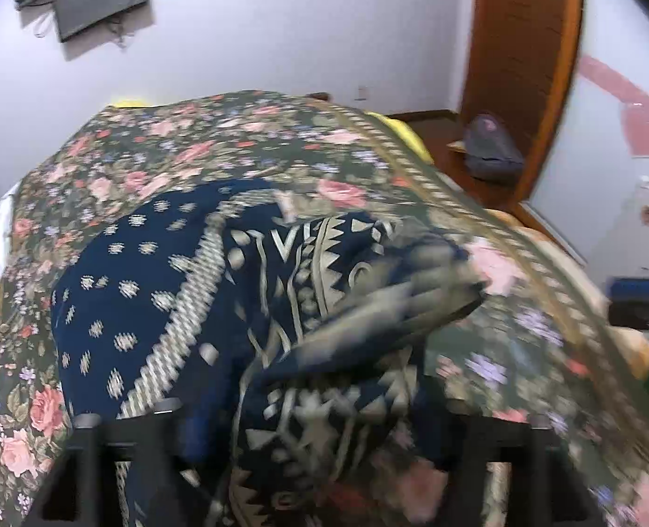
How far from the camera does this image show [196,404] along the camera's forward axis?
0.235 feet

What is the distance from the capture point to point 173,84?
3.264ft

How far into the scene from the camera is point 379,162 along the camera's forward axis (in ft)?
1.163

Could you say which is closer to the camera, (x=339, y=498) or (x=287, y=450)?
(x=287, y=450)

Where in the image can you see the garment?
[229, 303]

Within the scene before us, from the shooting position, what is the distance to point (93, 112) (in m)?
0.846

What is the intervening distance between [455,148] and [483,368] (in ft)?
5.391

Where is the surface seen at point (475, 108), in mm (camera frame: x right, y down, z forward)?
(1091, -1128, 1651)

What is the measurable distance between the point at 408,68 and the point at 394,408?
6.645 feet

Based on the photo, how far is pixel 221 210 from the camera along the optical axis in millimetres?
165

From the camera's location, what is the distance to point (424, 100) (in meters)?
1.769

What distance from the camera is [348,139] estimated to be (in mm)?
387

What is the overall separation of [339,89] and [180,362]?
1706 millimetres

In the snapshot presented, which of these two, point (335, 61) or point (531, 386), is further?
point (335, 61)

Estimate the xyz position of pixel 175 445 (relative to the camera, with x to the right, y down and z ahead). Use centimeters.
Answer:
(-3.9, 4.8, 5.7)

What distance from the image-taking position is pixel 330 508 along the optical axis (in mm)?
119

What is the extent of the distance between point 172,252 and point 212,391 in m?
0.095
